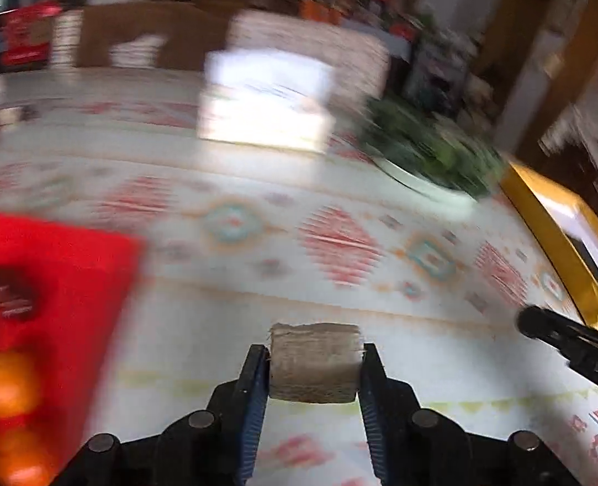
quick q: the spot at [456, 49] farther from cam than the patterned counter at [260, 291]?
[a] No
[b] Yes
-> b
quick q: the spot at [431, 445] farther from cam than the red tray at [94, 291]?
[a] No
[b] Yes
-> a
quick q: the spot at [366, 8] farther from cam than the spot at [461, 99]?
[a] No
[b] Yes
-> a
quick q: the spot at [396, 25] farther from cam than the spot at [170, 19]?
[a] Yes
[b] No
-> a
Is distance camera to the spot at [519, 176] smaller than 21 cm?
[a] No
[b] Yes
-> a
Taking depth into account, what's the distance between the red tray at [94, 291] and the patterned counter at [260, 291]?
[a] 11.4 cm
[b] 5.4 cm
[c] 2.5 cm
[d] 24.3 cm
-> a
